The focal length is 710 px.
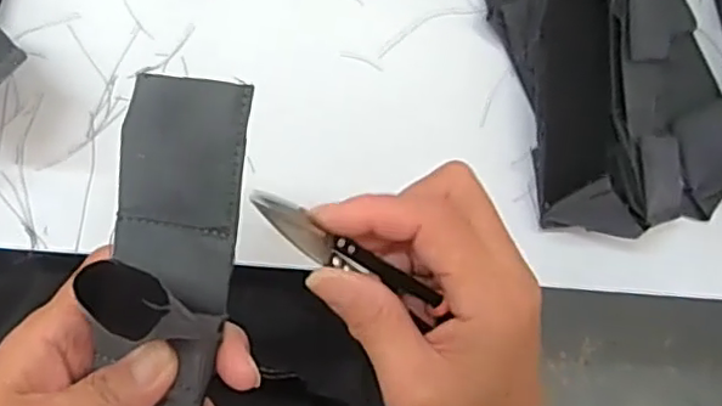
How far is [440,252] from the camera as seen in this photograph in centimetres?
23.4

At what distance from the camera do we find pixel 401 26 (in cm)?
42.6

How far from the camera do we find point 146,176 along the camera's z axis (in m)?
0.243

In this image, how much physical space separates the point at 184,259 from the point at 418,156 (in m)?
0.218

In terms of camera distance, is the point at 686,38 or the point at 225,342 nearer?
the point at 225,342

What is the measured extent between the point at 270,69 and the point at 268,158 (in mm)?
52

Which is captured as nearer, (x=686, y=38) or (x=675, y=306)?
(x=686, y=38)

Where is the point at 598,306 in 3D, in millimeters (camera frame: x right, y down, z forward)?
(441, 193, 1406)

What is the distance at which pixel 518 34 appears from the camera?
0.434m

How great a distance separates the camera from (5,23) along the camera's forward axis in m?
0.366

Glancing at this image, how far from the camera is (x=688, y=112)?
0.464 metres

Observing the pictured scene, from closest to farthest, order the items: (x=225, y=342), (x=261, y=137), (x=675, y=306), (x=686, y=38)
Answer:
1. (x=225, y=342)
2. (x=261, y=137)
3. (x=686, y=38)
4. (x=675, y=306)

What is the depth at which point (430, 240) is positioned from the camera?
0.234m

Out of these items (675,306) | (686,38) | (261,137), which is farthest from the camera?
(675,306)

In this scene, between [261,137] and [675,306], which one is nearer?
[261,137]

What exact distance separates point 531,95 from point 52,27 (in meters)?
0.282

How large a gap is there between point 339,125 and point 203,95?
0.634 ft

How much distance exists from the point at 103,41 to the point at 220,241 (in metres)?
0.197

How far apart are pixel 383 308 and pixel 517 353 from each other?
0.044 meters

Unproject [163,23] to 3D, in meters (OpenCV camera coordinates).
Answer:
(-0.114, -0.102, 0.392)

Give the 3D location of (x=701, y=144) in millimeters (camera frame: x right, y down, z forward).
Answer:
(210, -38, 465)

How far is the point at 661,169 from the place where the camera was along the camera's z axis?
0.438 meters

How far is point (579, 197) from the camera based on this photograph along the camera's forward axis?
437mm
